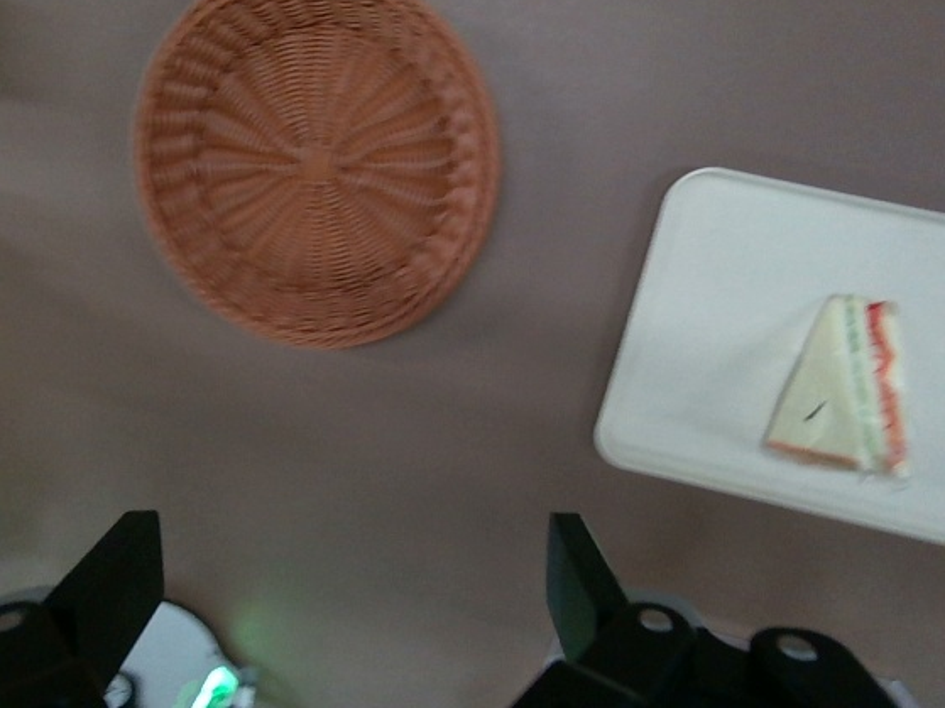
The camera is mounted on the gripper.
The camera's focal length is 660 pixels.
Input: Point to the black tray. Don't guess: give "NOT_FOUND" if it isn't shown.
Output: NOT_FOUND
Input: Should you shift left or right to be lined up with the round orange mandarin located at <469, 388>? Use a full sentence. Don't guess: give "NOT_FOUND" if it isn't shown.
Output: NOT_FOUND
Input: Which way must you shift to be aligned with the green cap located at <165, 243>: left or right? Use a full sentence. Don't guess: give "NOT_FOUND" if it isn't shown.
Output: NOT_FOUND
